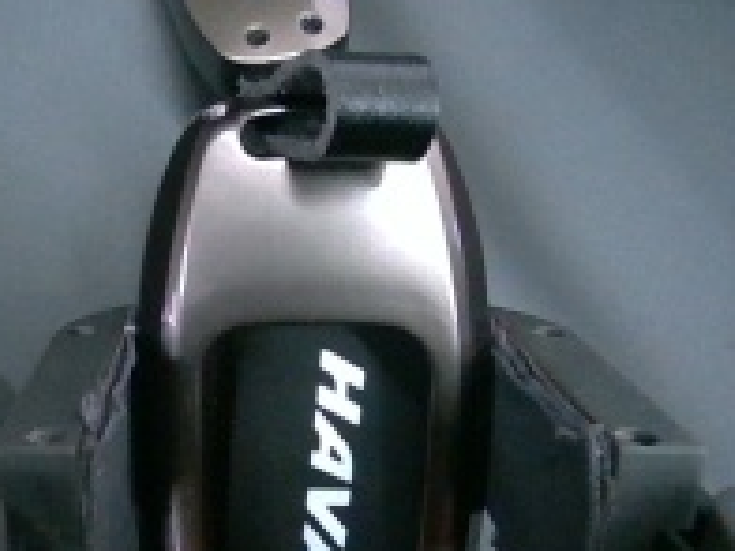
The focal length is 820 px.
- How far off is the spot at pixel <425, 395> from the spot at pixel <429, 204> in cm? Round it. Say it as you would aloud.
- two centimetres
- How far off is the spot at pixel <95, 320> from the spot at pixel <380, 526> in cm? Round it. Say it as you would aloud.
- four centimetres
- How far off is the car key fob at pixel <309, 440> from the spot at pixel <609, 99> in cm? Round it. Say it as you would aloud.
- eight centimetres
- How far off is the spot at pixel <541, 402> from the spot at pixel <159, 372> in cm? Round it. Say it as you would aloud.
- four centimetres
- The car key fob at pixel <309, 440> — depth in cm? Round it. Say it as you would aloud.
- eight centimetres
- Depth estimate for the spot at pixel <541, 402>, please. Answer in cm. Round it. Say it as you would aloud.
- eight centimetres
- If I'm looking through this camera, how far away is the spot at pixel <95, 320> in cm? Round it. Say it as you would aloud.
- nine centimetres
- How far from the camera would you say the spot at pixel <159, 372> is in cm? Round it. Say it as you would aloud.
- eight centimetres
